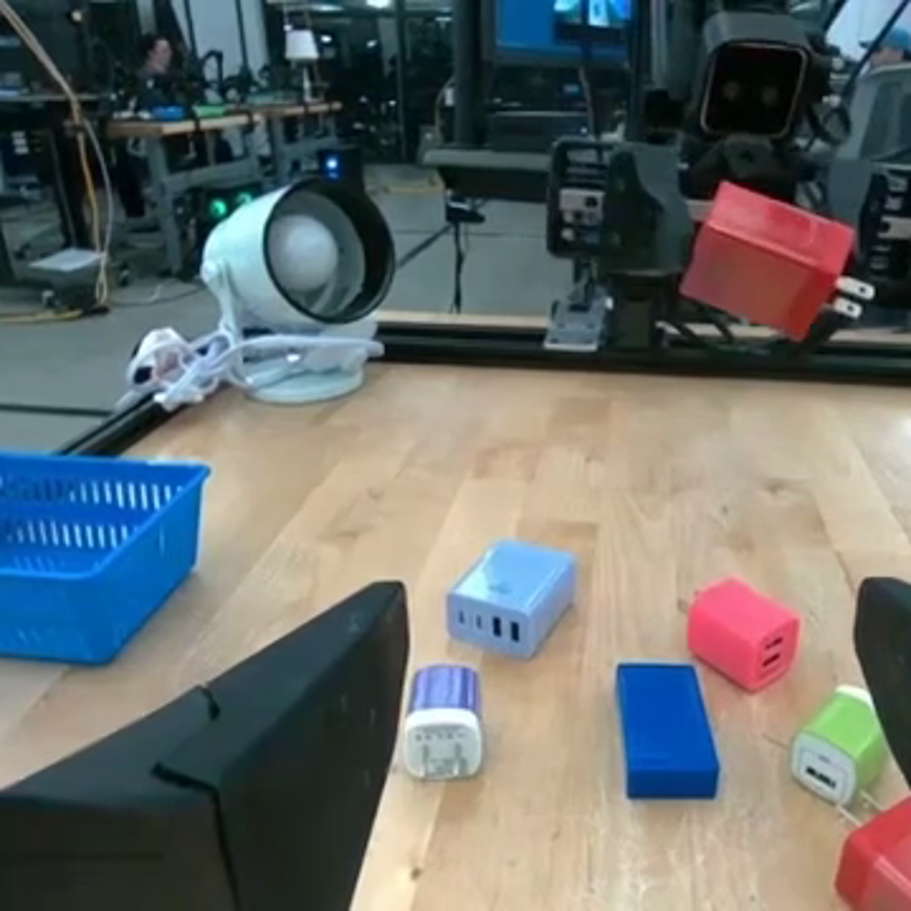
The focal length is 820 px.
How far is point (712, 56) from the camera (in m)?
0.371
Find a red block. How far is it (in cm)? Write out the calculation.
Position in the image: (768, 254)
Endpoints: (697, 234), (838, 290)
Span in pixels = √((838 − 697)² + (290 − 234)²) = 152 px
Real span ≈ 5.8 cm
Depth = focal length × real span / span in pixels = 820 × 5.8 / 152 = 31.3 cm
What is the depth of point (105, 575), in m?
0.354
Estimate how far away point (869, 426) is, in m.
0.652
